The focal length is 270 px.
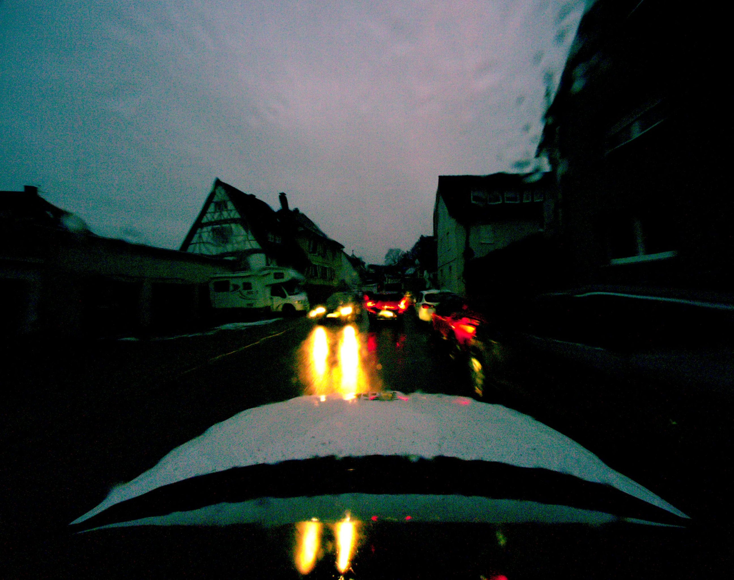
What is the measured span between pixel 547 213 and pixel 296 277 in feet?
43.1

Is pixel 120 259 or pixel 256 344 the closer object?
pixel 256 344

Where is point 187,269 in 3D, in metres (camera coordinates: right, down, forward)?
(-10.64, -1.05, 15.79)

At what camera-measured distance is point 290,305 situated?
53.2ft

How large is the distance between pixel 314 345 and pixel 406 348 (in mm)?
2497

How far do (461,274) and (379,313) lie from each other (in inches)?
411

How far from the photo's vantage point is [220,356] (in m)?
6.56

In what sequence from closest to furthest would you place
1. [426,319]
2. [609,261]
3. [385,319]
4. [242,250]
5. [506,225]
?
1. [609,261]
2. [426,319]
3. [385,319]
4. [506,225]
5. [242,250]

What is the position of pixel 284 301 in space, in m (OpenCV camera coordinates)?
(-5.16, 0.75, 16.22)

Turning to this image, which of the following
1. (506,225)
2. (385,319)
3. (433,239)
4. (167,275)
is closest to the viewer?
(385,319)

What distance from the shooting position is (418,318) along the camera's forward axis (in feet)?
36.1

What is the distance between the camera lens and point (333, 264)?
36903mm

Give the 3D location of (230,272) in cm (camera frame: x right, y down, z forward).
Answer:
(-856, -93, 1655)

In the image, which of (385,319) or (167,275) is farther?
(167,275)

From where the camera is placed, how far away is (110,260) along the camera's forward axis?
11656mm

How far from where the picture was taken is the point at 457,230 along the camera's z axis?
19881 mm

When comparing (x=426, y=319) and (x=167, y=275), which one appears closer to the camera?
(x=426, y=319)

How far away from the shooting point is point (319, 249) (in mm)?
32465

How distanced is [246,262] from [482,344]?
73.5 ft

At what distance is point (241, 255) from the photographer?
73.9ft

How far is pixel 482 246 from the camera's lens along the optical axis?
779 inches

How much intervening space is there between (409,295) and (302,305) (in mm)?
9151

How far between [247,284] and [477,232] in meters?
15.9
